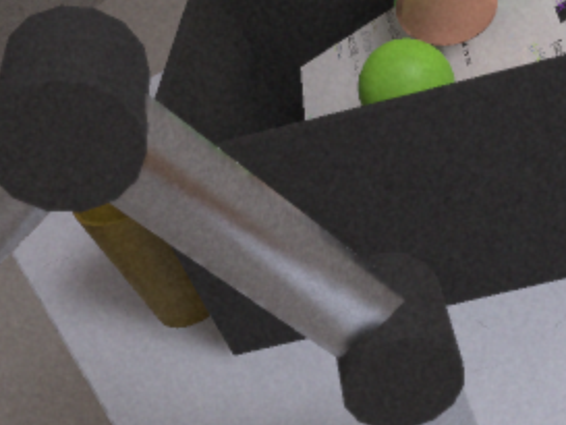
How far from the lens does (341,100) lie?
89.0cm

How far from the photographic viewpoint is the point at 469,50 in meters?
0.82

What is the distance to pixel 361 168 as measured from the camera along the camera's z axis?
2.347 ft

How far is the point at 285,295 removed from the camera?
0.48 meters

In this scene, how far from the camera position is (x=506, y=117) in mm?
681

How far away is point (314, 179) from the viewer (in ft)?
2.38

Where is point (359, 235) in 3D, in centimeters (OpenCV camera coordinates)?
(5.0, 1.5, 75.0)

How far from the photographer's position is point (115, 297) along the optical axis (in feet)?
3.07

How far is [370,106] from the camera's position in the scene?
0.69m

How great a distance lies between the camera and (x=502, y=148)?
69.5 centimetres

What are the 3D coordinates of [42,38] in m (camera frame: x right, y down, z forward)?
(-0.087, -0.065, 0.436)
